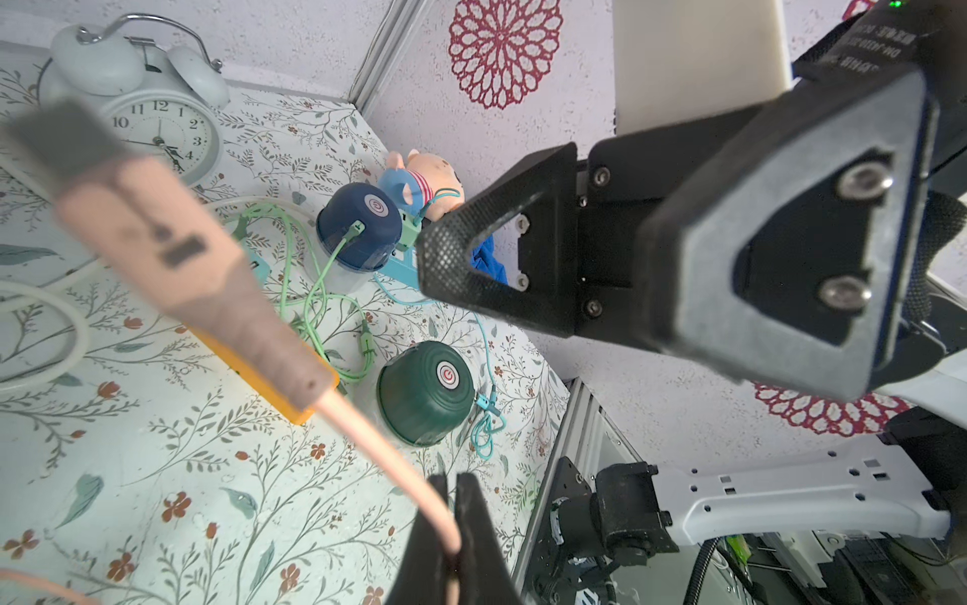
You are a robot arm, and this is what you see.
Operator: As a shutter curtain closes across the frame starting from the right, which is hidden last, the alarm clock or the dark green grinder?
Robot: the alarm clock
Operator: In the camera image, which way should you not move to go from the alarm clock toward the dark green grinder, right or left?
Robot: left
Operator: If the photo is revealed on screen with a downward wipe, which of the alarm clock or the dark green grinder shows up first?
Robot: the alarm clock
Operator: Moving your eyes upward from the bottom of the picture, which do you hit first: the dark green grinder or the alarm clock?
Robot: the dark green grinder
